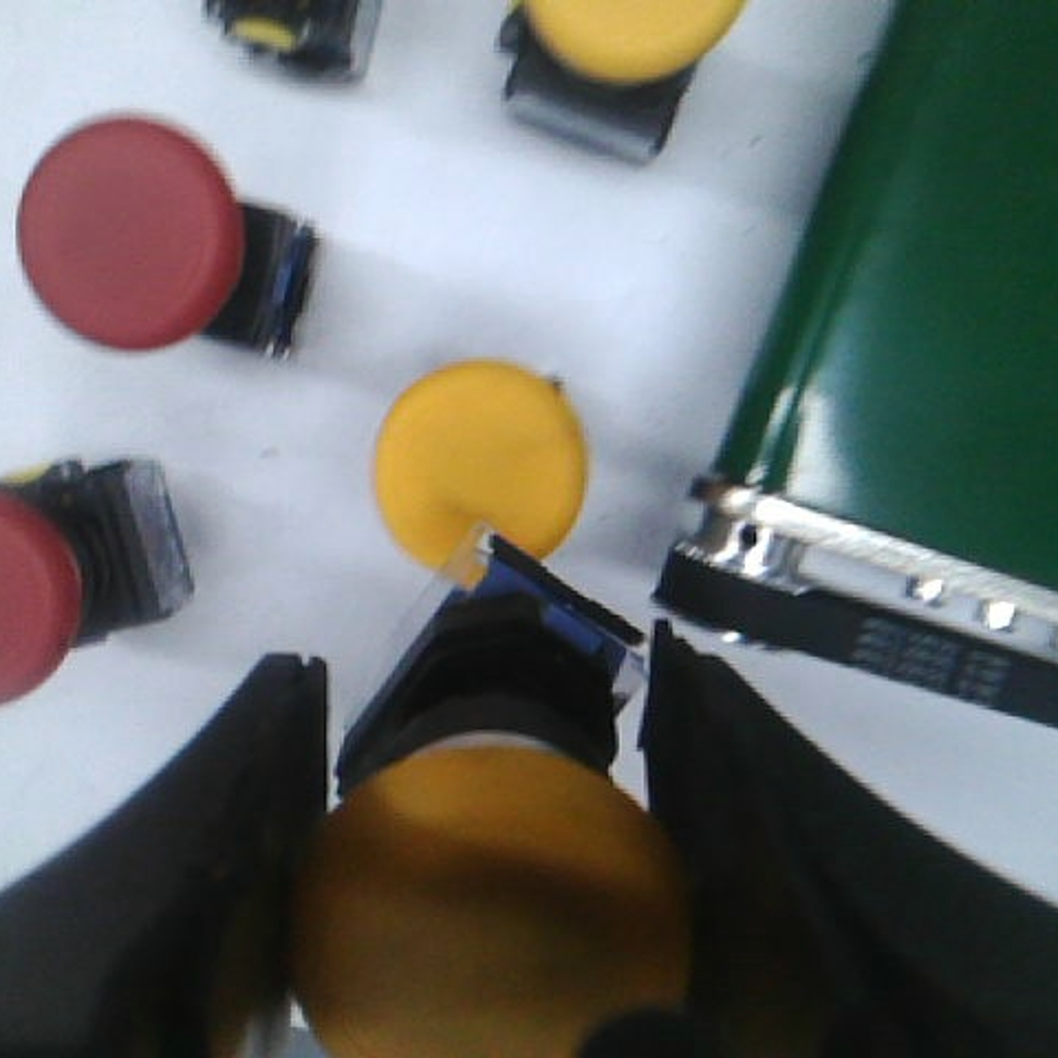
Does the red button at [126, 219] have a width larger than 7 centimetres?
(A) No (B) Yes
(A) No
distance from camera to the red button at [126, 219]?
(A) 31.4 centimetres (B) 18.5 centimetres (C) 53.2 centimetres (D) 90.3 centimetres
(B) 18.5 centimetres
